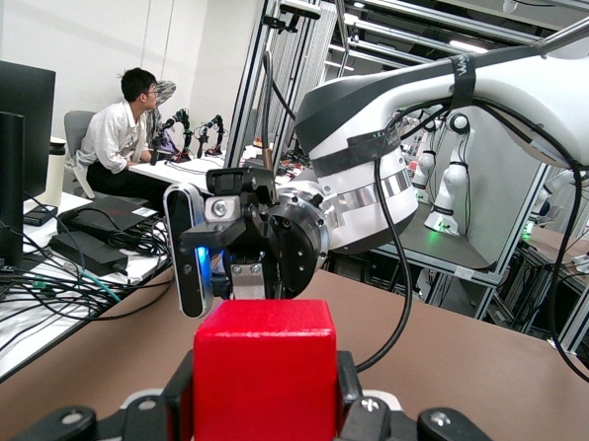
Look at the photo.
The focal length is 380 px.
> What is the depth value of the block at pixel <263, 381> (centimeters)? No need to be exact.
~13 centimeters
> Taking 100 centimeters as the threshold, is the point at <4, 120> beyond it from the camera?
nope
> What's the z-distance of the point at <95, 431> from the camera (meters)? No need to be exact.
~0.11 meters
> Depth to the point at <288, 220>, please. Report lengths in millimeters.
~343 millimeters
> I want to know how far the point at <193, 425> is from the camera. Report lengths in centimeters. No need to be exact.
~14 centimeters
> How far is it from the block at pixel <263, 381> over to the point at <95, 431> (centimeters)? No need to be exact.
~5 centimeters
